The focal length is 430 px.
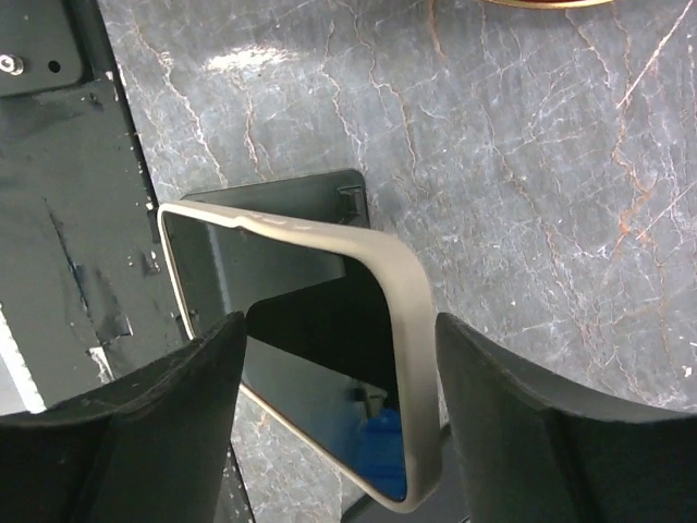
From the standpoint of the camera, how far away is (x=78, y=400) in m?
0.079

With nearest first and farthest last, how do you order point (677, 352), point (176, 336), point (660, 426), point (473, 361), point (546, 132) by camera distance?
point (660, 426) < point (473, 361) < point (546, 132) < point (176, 336) < point (677, 352)

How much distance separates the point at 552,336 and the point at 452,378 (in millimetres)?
219

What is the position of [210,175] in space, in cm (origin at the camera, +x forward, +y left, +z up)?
(26.0, 8.3, 5.3)

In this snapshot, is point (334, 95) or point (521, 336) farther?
point (521, 336)

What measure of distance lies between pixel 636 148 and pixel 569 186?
4.8 cm

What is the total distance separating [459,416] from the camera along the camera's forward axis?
115 millimetres

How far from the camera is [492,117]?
0.258 metres

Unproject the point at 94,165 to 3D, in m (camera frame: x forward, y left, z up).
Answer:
(0.252, 0.150, 0.058)

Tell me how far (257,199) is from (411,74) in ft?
0.385

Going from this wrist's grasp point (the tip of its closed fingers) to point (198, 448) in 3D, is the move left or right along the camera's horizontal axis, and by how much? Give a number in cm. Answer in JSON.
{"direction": "left", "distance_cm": 3.2}

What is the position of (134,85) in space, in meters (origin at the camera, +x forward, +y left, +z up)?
(0.242, 0.122, 0.102)

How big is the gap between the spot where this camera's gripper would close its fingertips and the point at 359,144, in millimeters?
144

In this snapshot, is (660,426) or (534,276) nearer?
(660,426)

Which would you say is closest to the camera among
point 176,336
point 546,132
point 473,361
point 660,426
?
point 660,426

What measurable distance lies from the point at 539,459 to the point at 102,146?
0.889 ft

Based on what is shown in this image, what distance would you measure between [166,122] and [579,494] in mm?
262

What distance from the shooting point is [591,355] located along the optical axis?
312 mm

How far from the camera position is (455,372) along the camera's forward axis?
118 millimetres

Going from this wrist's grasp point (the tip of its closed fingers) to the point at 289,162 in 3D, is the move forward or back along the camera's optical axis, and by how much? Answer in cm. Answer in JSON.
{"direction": "forward", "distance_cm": 11.1}

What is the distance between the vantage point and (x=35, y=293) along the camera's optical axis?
271 mm

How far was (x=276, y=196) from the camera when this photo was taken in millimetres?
258

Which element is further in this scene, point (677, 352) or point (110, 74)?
point (677, 352)

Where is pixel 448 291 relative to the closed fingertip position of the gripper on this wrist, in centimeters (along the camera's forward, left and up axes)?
(14.2, -7.1, 0.1)

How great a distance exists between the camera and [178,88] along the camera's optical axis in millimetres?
244

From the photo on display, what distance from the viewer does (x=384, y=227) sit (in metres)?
0.275

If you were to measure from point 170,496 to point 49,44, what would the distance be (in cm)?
24.9
